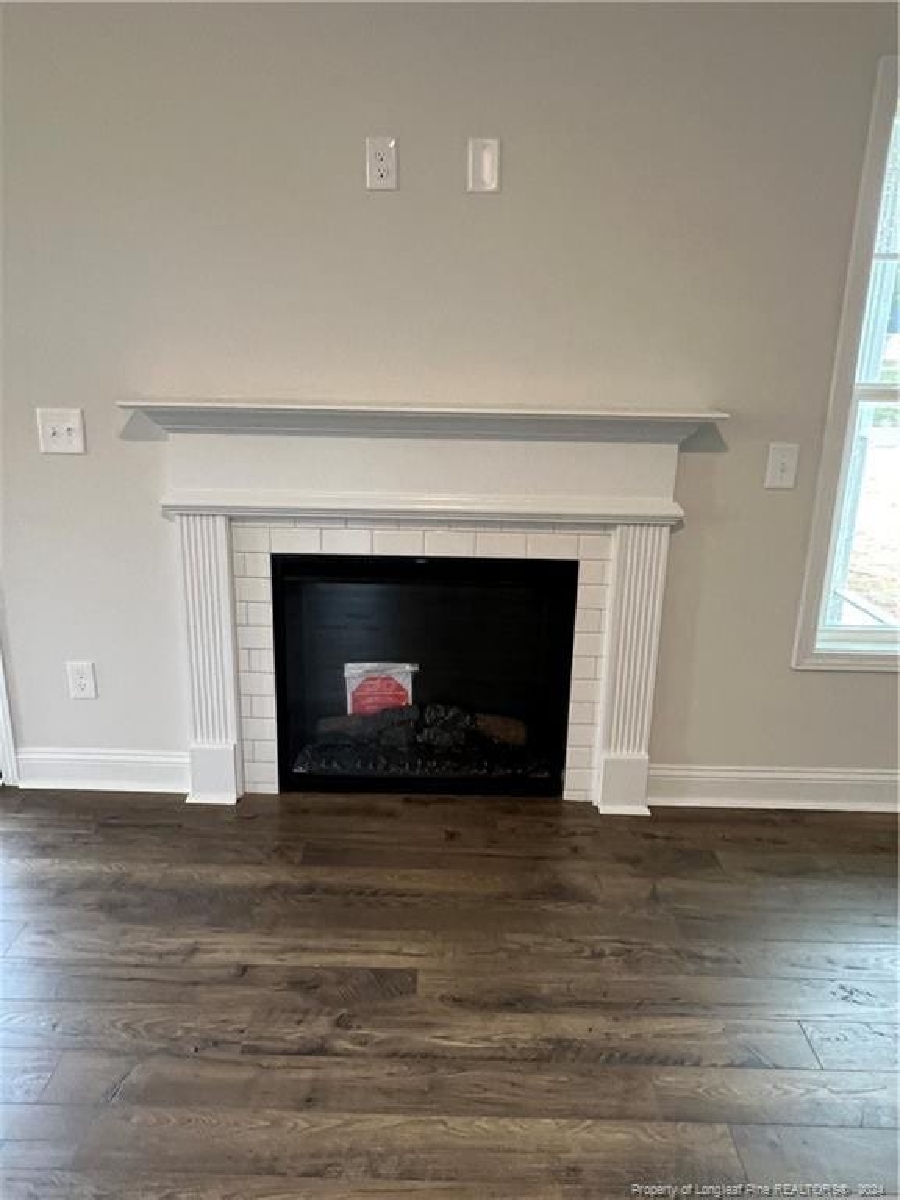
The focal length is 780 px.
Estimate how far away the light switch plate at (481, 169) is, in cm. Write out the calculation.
Edges: (483, 137), (483, 193)
True size ≈ 14.6 cm
Size in pixels = 193 - 137 = 56 px
Distance from the camera = focal length × true size / size in pixels = 780 × 14.6 / 56 = 203.4 cm
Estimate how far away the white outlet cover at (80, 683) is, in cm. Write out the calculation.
Edges: (82, 661), (82, 700)
True size ≈ 12.3 cm
Size in pixels = 700 - 661 = 39 px
Distance from the camera = focal length × true size / size in pixels = 780 × 12.3 / 39 = 246.0 cm
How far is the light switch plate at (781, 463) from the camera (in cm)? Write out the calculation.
Edges: (785, 442), (778, 490)
True size ≈ 13.8 cm
Size in pixels = √((785 - 778)² + (490 - 442)²) = 49 px
Distance from the camera = focal length × true size / size in pixels = 780 × 13.8 / 49 = 219.7 cm
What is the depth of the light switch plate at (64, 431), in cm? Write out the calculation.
Edges: (37, 431), (85, 431)
True size ≈ 13.8 cm
Size in pixels = 85 - 37 = 48 px
Distance from the camera = focal length × true size / size in pixels = 780 × 13.8 / 48 = 224.2 cm
